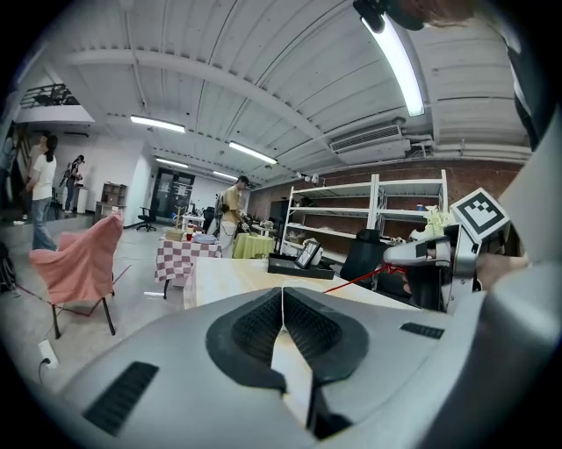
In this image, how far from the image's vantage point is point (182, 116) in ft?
6.38

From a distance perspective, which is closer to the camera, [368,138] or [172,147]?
[368,138]

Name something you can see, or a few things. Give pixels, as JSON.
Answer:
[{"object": "red stick", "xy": [359, 278]}]

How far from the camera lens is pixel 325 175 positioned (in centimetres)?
328.3

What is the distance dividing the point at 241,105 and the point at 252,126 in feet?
1.93

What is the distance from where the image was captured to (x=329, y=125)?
6.521ft

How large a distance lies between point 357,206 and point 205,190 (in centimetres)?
513.8

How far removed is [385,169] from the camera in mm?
2060

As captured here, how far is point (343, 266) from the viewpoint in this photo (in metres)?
1.60

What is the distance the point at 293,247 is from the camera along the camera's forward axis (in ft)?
12.20

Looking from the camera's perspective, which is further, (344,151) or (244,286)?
(344,151)

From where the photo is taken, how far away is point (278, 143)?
9.426 ft

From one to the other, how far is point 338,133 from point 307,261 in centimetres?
259.4

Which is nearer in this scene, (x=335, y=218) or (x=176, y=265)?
(x=176, y=265)

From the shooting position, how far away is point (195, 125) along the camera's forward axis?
232.7 cm

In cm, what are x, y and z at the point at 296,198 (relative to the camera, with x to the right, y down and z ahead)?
(41.7, -68.5, 350.6)

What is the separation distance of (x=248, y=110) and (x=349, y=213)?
8.901ft

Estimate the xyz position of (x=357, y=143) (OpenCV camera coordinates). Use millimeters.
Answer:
(1320, -1388, 1881)
